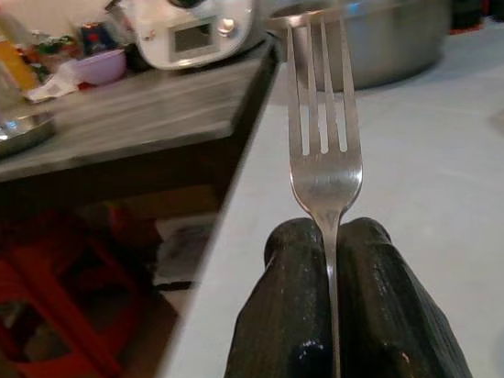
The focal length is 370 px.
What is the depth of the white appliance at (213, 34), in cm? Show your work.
Real span: about 28.7 cm
Endpoints: (137, 34), (263, 34)
Span in the image = 263 - 137 = 126 px
Distance from the camera = focal length * real span / span in the image = 370 * 28.7 / 126 = 84.3 cm
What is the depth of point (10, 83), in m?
1.051
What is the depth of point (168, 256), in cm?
106.4
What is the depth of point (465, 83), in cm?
42.1
